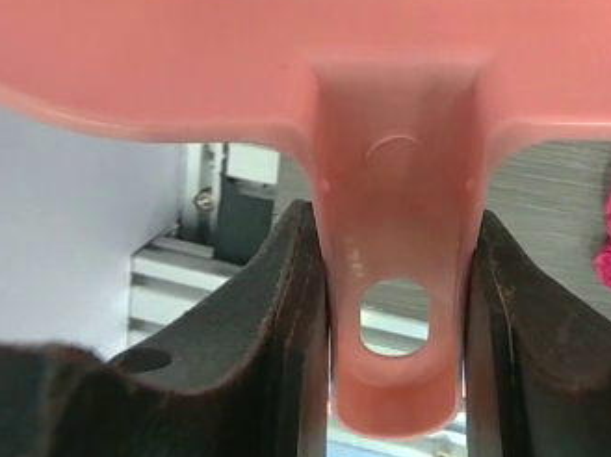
Tapping the handle on its left edge sends it which way, away from the centre or toward the centre of the image?
Answer:
Away from the centre.
If the robot turned its wrist camera as little as possible so that the handle ended up dead centre, would it turn right or left?
Answer:
Right.
